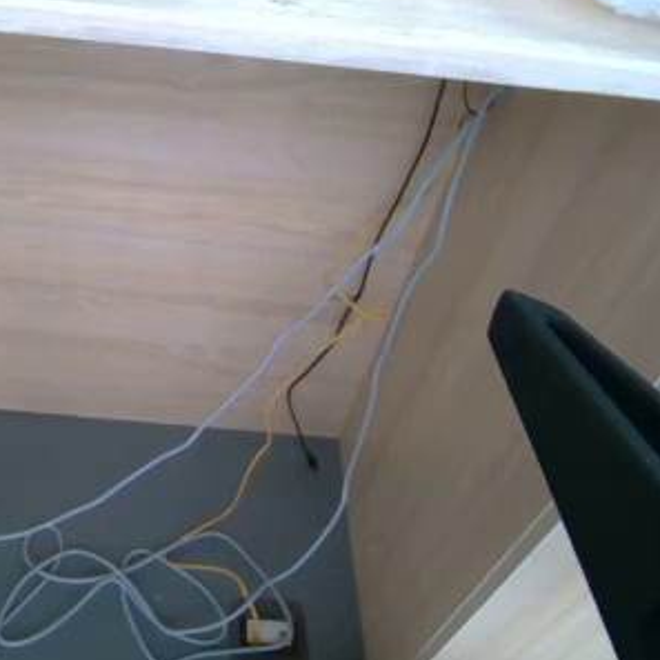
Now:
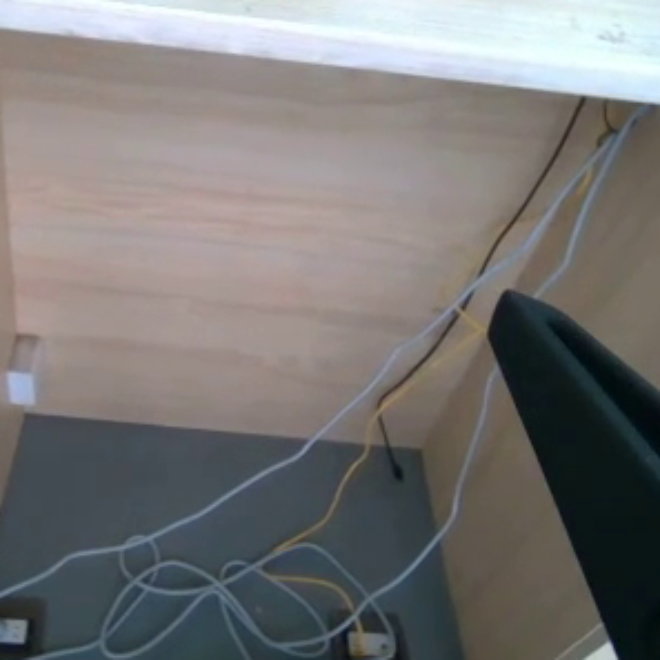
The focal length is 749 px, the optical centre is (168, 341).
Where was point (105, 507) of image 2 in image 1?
[14, 497]
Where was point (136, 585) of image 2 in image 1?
[37, 573]
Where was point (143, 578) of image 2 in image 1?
[44, 567]
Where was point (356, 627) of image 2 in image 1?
[252, 614]
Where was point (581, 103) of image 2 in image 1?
[442, 86]
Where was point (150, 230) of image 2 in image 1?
[38, 218]
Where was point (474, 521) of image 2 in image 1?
[373, 507]
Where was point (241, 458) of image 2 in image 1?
[144, 447]
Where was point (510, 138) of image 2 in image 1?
[381, 122]
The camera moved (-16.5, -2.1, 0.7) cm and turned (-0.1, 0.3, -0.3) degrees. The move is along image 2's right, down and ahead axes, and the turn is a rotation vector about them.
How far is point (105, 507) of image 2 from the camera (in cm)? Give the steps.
Match in image 1: (14, 497)
Lens distortion: small
Corrected for the turn = (14, 497) rotated by (0.1, -0.3, 0.3) degrees = (9, 495)
Parallax in x = 9 - 105 = -96 px
Pixels from centre = 9 - 168 = -159 px
Depth = (focal length × move right - pixels from centre × move ahead) / parallax = (749 × (-16.5) - (-159) × 0.7) / (-96) = (-12358.5 - (-111.3)) / (-96) = -12247.2 / (-96) = 127.6 cm
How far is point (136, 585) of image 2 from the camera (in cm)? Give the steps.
Match in image 1: (37, 573)
Lens distortion: small
Corrected for the turn = (37, 573) rotated by (0.1, -0.3, 0.3) degrees = (32, 571)
Parallax in x = 32 - 136 = -104 px
Pixels from centre = 32 - 168 = -136 px
Depth = (focal length × move right - pixels from centre × move ahead) / parallax = (749 × (-16.5) - (-136) × 0.7) / (-104) = (-12358.5 - (-95.2)) / (-104) = -12263.3 / (-104) = 117.9 cm
